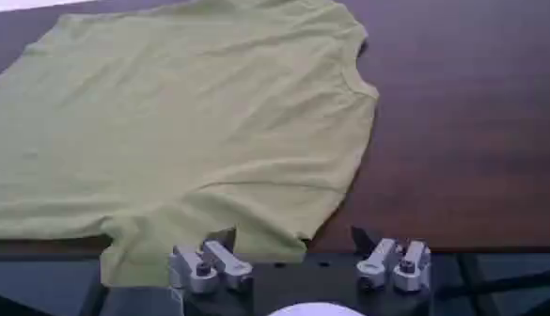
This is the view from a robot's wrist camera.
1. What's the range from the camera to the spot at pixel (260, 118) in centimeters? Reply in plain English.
The spot at pixel (260, 118) sits 34 cm from the camera.
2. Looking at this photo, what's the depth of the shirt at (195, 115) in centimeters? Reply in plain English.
The range from the camera to the shirt at (195, 115) is 36 cm.
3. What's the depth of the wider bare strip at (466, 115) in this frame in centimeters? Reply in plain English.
The camera's distance to the wider bare strip at (466, 115) comes out to 30 cm.
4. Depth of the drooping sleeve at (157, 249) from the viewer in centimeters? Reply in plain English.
Along the camera's viewing axis, the drooping sleeve at (157, 249) is 25 cm out.
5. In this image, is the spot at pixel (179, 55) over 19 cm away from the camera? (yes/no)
Yes
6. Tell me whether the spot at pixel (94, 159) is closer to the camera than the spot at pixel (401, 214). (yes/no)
No
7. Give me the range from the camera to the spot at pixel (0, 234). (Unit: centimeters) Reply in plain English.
The spot at pixel (0, 234) has a depth from the camera of 29 cm.
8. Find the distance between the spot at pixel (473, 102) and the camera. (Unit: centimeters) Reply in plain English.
The estimated depth of the spot at pixel (473, 102) from the camera is 31 cm.
